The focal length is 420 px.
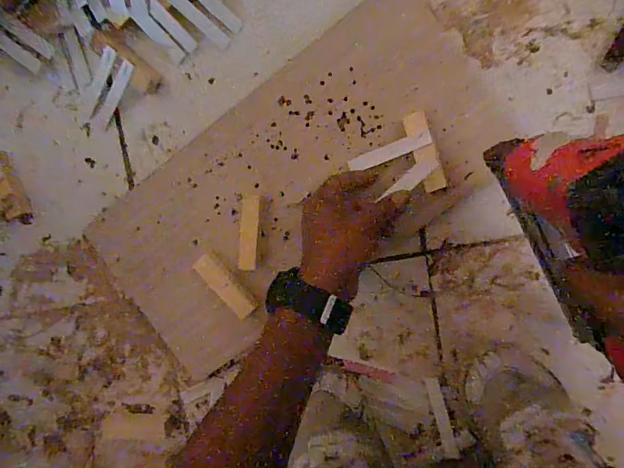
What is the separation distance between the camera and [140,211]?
45.2 cm

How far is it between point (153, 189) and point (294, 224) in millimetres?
159

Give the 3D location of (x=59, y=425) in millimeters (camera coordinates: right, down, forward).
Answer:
(-293, 223, 485)

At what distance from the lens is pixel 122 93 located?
44.0 centimetres

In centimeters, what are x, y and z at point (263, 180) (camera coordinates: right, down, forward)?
(-5.0, -5.5, 42.5)

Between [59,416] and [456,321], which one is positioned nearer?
[456,321]

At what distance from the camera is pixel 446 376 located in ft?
1.42

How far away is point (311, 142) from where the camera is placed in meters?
0.42

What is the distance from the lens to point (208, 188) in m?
0.43

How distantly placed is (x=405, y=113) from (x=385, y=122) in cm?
2.0

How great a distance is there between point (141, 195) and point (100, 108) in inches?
4.11

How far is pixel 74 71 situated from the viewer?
0.45m

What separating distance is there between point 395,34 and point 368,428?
15.32 inches

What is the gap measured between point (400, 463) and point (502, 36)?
1.405ft

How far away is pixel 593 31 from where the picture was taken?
1.287 ft

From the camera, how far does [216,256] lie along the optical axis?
0.43 m

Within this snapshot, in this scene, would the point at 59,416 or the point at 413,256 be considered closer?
the point at 413,256

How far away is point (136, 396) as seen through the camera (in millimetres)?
488

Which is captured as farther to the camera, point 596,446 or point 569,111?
point 596,446

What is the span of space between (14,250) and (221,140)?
283 mm

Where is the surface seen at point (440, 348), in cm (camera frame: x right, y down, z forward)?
(13.5, 12.1, 43.8)
